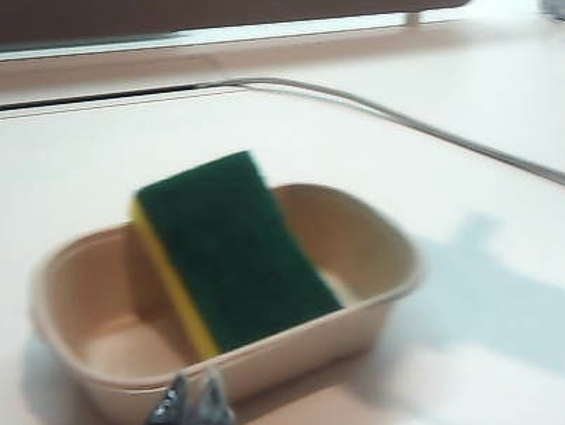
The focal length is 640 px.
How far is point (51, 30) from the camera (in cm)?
65.9
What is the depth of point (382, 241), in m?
0.343
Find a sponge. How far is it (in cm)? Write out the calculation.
Location: (231, 249)
Edge pixels: (164, 286), (287, 226)
Size in the image = sqrt((287 - 164)**2 + (286 - 226)**2) = 137 px
Physical size ~ 6.7 cm
Depth = focal length * physical size / size in the image = 640 * 6.7 / 137 = 31.3 cm
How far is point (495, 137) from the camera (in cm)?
55.7
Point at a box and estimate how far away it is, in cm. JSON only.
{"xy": [352, 331], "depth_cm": 29.4}
